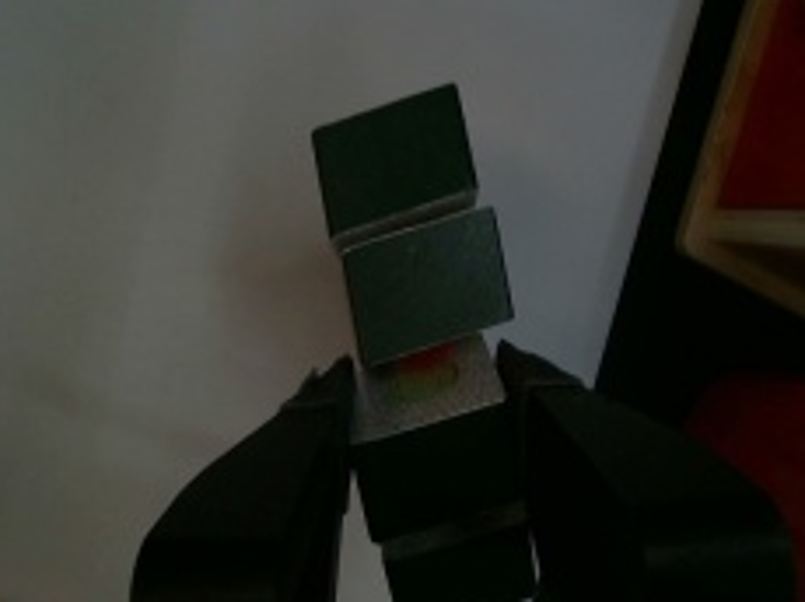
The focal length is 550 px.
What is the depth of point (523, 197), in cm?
22.5
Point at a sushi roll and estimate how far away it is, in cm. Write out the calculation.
Position in the image: (418, 271)
Endpoints: (351, 311), (501, 263)
Apparent span = √((501 - 351)² + (311 - 263)²) = 157 px
Actual span ≈ 3.2 cm
Distance = focal length × actual span / apparent span = 550 × 3.2 / 157 = 11.2 cm
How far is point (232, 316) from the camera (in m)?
0.213
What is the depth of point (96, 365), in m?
0.208
